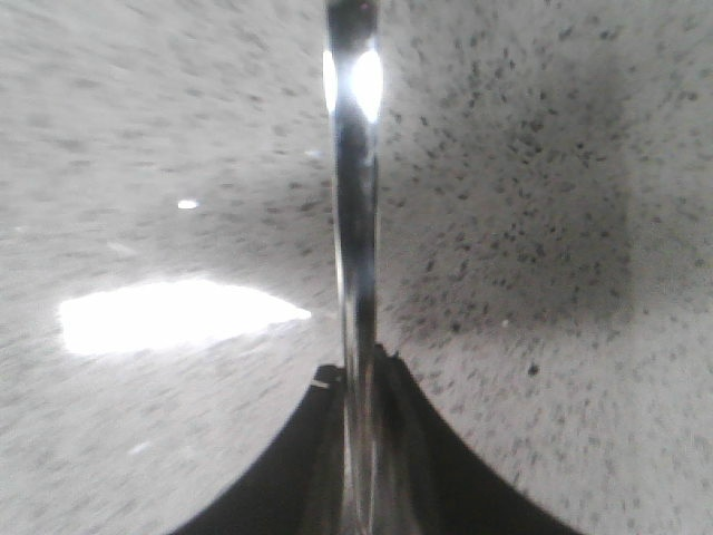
For this photo, is point (357,208) or point (519,164) closer to the camera?
Point (357,208)
Is point (32,507) further away from the camera than point (420,31)? (yes/no)
Yes
What distance separates point (68,96) from the camera?
15.0 centimeters
What's the depth to point (150,120)?
15.1 centimeters
Tell me the distance between point (519,164) and point (32,507).
18.7 centimeters
what is distance of point (40,54) to the camera
14.7 centimeters
